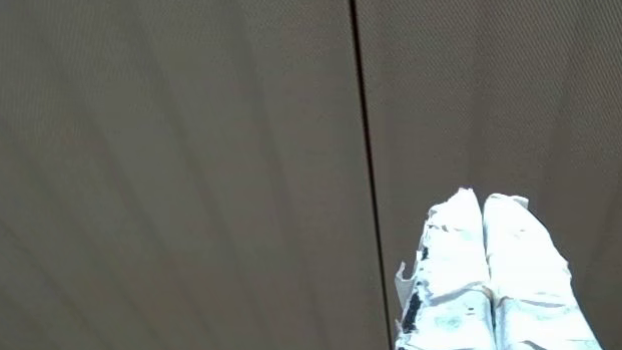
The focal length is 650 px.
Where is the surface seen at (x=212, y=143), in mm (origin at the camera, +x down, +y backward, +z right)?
(-16, -374, -52)

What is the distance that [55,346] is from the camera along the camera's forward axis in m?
0.589

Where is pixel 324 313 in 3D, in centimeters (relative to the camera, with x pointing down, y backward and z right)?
(10.9, -51.0, 1.0)

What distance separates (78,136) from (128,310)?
7.59 inches

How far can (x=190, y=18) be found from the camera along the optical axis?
315mm

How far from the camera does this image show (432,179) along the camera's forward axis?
1.249 feet

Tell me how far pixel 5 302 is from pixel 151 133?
248 millimetres

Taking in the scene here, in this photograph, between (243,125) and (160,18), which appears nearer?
(160,18)

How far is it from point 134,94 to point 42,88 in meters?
0.045

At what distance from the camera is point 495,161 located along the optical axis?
1.195ft

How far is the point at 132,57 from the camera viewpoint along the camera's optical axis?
335 mm

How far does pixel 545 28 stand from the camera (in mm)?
295

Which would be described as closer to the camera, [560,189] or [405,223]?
[560,189]

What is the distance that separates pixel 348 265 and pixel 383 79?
17.0 centimetres

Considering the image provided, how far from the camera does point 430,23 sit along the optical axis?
0.300 metres

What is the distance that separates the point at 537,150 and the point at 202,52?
0.597 feet

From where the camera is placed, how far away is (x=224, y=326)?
53.8 centimetres

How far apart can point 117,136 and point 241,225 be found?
0.306 ft

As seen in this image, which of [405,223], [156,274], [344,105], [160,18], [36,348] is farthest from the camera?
[36,348]

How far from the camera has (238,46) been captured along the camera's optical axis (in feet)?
1.058

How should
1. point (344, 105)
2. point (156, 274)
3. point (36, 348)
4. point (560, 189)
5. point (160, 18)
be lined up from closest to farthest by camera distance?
point (160, 18) → point (344, 105) → point (560, 189) → point (156, 274) → point (36, 348)

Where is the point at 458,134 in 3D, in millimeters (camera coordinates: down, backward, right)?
(-22, -350, 80)

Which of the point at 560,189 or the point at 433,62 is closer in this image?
the point at 433,62
